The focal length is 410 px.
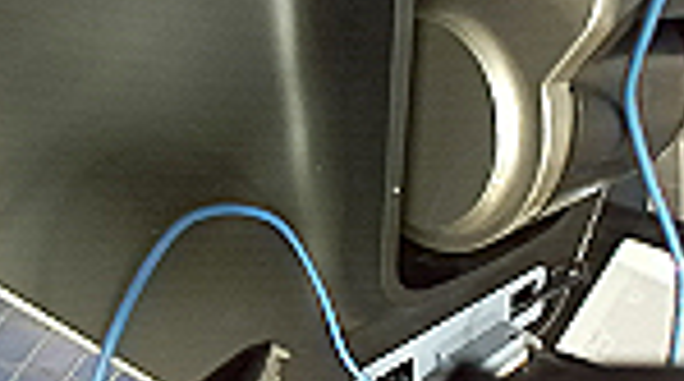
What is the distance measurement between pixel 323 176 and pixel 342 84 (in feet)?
0.15

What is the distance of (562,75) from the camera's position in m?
0.15

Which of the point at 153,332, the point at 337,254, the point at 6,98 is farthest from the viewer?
the point at 337,254

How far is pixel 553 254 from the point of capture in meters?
0.39

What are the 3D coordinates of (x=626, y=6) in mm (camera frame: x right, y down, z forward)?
(91, -59, 137)

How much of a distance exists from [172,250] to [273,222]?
0.148ft

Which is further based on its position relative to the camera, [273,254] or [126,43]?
[273,254]

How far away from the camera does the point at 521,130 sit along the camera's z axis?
15.7 cm

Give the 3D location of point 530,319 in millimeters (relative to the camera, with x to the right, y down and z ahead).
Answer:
(172, 118, 379)

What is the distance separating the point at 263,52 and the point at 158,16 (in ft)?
0.15

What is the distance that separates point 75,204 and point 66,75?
1.80 inches

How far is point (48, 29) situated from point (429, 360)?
11.43 inches

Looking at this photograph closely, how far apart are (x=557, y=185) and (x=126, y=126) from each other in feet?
0.57

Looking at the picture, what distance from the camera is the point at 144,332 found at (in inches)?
6.67

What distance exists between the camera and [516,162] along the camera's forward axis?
16.1 centimetres

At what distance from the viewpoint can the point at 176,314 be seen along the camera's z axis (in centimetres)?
17.7

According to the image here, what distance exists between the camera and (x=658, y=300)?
0.81m

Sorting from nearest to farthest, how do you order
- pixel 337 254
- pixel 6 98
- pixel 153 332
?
pixel 6 98 → pixel 153 332 → pixel 337 254

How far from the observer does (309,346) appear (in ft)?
0.76

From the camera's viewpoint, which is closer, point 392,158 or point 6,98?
point 6,98

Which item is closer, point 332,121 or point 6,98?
point 6,98

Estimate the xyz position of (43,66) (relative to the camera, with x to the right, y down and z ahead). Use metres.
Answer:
(-0.100, -0.042, 0.135)

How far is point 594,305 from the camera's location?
84.7cm
